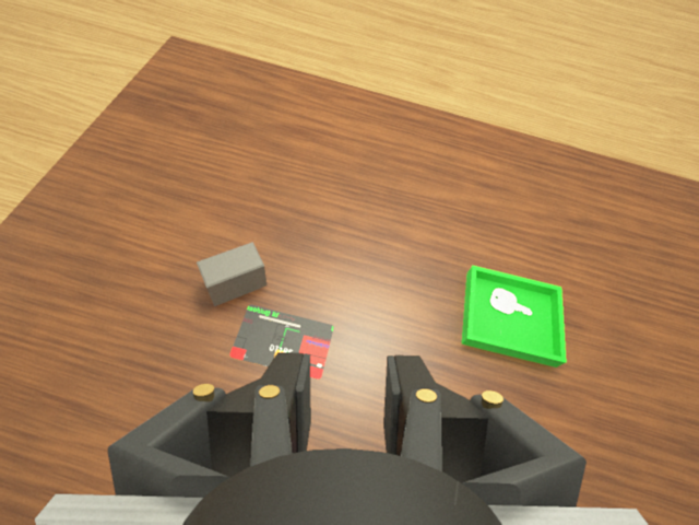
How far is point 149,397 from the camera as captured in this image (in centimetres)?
34.9

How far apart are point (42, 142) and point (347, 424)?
158.3 centimetres

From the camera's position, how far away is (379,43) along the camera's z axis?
1916 mm

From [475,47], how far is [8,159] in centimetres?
197.4

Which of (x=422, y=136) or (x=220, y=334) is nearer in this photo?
(x=220, y=334)

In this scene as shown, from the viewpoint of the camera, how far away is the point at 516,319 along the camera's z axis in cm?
42.2

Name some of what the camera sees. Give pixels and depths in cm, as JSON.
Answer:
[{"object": "key", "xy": [507, 303], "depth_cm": 42.7}, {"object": "block", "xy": [233, 273], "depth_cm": 36.8}, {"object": "card", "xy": [281, 336], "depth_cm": 38.8}, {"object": "tray", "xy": [514, 327], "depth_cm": 41.7}]

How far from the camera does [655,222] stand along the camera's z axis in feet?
1.695

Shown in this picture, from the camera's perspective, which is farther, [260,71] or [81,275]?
[260,71]

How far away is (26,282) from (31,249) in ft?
0.121

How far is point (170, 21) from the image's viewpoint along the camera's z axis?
1.824 meters

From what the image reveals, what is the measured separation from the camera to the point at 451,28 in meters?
2.045

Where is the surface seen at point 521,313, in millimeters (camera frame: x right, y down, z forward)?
(178, 53, 426)

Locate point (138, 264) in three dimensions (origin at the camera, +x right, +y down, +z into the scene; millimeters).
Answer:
(-211, 2, 410)

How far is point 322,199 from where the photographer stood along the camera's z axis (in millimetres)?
476

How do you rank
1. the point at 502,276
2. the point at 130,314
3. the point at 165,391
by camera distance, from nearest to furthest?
1. the point at 165,391
2. the point at 130,314
3. the point at 502,276

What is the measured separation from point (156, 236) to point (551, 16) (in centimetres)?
255.3

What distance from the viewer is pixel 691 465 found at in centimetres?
37.1
